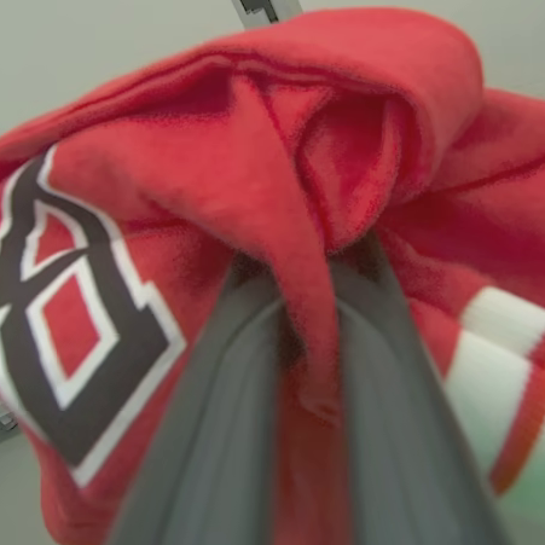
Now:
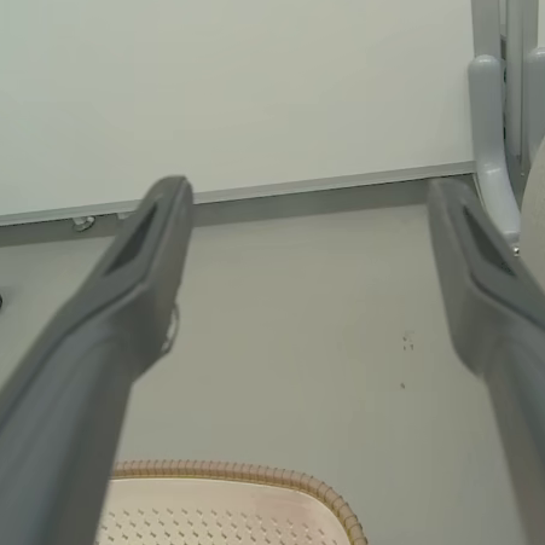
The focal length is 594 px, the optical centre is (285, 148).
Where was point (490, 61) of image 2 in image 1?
hidden
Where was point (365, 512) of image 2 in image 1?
out of view
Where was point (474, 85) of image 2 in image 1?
hidden
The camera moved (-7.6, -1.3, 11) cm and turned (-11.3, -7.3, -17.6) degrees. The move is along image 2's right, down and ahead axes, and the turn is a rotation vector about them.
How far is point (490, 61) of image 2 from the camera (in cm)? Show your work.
Match in image 1: hidden, so can't triangulate
Estimated depth ≈ 73.0 cm
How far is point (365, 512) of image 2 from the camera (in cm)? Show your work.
Match in image 1: out of view, so can't triangulate
Estimated depth ≈ 53.2 cm
